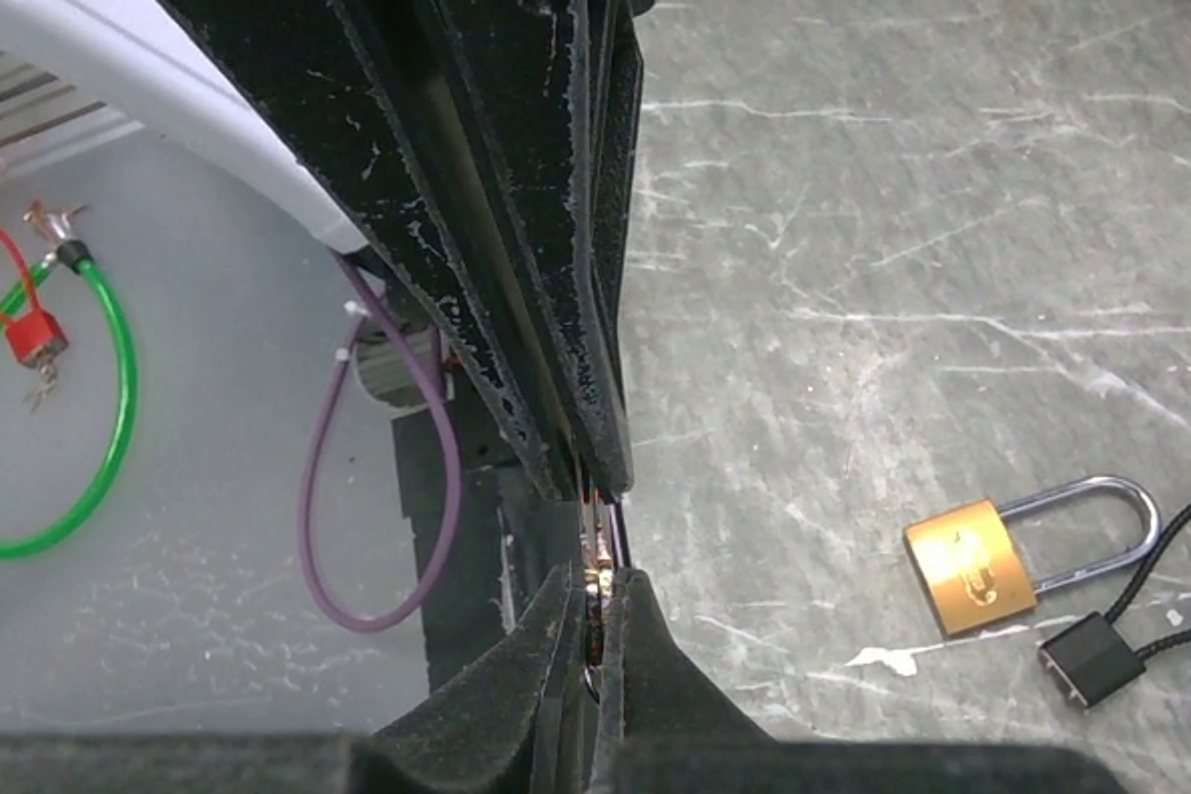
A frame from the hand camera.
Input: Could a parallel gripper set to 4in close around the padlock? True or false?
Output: true
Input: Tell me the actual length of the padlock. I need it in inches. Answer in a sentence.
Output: The overall length of the padlock works out to 4.7in.
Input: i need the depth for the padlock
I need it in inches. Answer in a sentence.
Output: The range from the camera to the padlock is 16.5in.
